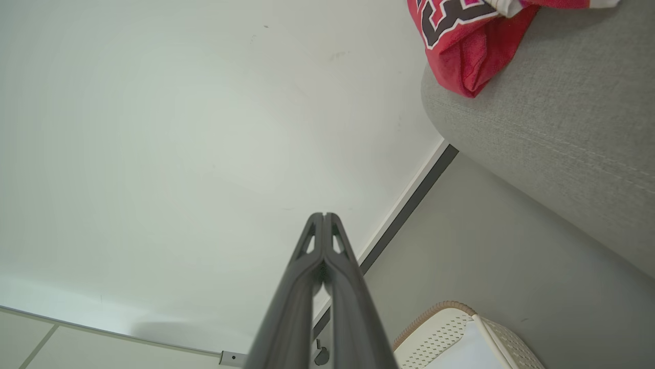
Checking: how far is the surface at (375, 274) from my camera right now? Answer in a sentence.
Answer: The depth is 0.892 metres.
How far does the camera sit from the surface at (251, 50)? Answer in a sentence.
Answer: I'd estimate 0.543 metres.
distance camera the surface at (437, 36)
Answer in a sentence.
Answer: I'd estimate 0.217 metres.
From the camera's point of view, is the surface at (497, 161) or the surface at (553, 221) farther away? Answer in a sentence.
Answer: It would be the surface at (553, 221).
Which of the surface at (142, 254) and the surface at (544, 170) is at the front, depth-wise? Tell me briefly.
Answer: Closer: the surface at (544, 170)
